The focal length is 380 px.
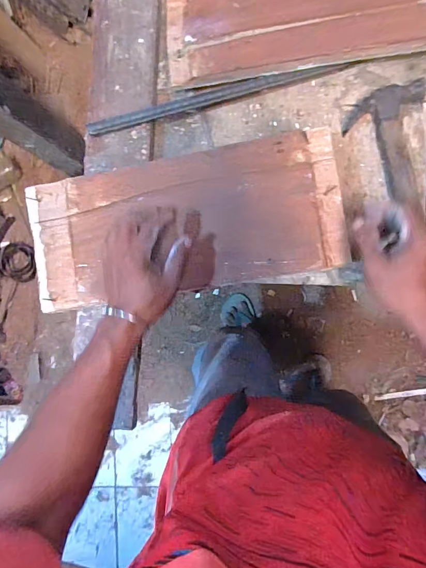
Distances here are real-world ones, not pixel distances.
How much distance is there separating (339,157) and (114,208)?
0.35 metres

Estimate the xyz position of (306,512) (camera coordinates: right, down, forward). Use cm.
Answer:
(6.7, 16.3, 26.8)

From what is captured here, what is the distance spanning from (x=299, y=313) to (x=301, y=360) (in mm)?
153

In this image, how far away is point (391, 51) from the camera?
517mm

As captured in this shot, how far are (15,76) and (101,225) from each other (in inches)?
45.30

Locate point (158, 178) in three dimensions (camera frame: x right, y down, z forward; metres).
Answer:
(-0.078, -0.151, 0.540)

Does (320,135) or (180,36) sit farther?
(180,36)

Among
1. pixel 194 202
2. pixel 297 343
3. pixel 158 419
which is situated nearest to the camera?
pixel 194 202

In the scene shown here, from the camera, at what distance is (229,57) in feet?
1.80

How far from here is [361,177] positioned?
570 millimetres

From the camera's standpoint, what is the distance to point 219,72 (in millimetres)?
556

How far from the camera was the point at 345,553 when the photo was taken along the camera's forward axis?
22.7cm

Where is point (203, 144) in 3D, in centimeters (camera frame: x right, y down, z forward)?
(-1.4, -22.2, 59.8)

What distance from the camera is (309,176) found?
50.5cm

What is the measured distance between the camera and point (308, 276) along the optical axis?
571mm

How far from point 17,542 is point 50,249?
1.262ft

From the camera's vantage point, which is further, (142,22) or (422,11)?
(142,22)

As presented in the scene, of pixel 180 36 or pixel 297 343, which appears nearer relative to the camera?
pixel 180 36

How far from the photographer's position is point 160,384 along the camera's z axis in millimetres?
1332

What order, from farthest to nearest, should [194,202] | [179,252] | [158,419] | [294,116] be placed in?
[158,419]
[294,116]
[194,202]
[179,252]

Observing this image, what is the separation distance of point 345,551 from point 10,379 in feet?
4.66

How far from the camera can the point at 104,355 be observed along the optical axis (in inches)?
16.03

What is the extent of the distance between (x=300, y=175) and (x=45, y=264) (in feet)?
1.28
